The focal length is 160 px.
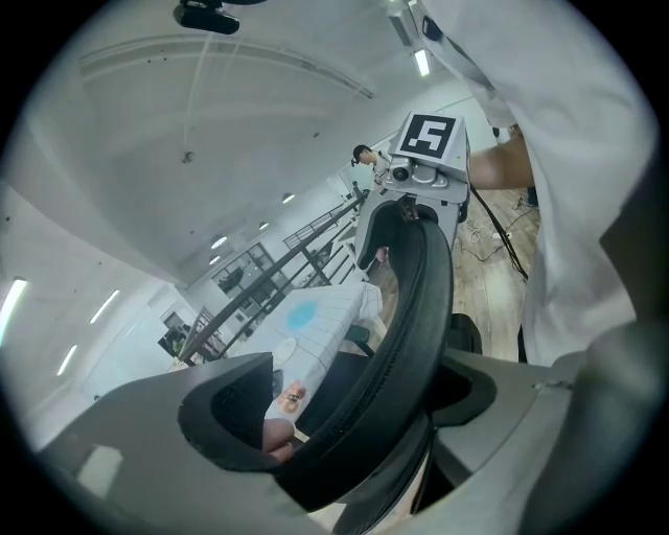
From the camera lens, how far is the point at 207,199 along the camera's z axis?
3.160 meters

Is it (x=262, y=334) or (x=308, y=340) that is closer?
(x=308, y=340)

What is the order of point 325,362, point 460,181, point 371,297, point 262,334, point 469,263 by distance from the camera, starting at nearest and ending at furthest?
point 460,181, point 325,362, point 371,297, point 262,334, point 469,263

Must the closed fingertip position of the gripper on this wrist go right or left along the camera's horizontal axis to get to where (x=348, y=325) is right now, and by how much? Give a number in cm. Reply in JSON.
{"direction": "right", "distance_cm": 4.4}

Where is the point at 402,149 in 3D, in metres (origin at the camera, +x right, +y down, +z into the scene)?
(0.081, -0.148, 0.160)

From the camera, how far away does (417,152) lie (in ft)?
0.495

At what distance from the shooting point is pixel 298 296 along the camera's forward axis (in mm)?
1194

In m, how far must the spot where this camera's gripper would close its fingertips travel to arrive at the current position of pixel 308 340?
0.660

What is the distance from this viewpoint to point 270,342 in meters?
0.860

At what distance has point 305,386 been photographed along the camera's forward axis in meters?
0.509

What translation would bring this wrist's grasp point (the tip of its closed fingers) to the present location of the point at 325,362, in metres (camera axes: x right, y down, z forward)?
(-0.056, 0.326, 0.480)

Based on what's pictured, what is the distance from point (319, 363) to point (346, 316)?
9.49 inches

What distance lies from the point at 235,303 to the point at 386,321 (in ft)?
4.758

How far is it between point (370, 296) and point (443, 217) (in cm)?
73.2

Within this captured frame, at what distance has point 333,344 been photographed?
638mm

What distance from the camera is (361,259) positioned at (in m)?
0.195

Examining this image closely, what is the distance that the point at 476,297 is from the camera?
43.07 inches

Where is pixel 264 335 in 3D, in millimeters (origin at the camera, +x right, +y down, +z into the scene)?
(-488, 452, 967)

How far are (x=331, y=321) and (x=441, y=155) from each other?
28.02 inches

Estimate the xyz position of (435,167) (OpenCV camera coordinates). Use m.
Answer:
(0.116, -0.121, 0.151)

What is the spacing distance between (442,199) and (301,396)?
69.2 cm

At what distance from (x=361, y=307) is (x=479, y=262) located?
1490 millimetres

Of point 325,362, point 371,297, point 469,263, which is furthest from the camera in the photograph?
point 469,263

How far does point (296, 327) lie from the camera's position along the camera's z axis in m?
0.842

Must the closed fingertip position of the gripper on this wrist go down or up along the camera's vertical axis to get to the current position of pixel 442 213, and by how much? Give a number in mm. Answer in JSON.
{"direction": "up", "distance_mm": 118}

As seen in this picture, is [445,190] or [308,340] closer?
[445,190]
